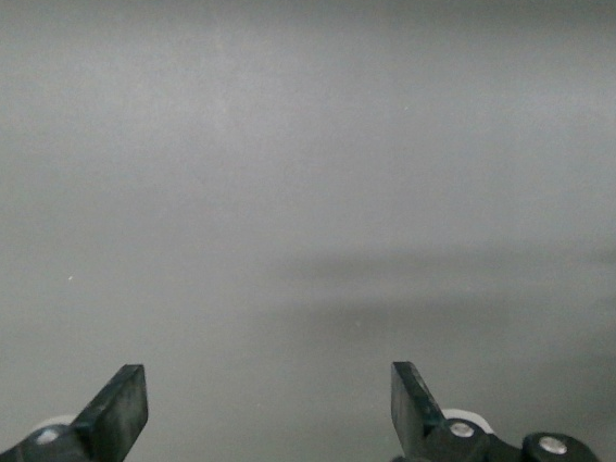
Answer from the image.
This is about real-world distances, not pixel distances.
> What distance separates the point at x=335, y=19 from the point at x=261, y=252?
0.305 m.
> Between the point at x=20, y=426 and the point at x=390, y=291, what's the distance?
0.555 m.
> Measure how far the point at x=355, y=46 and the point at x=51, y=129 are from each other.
0.394 m.
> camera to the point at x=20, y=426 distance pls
0.581 m.
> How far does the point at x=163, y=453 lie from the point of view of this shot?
0.598 m.
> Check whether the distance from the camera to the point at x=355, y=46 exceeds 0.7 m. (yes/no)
No.
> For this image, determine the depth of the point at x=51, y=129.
0.517 m.
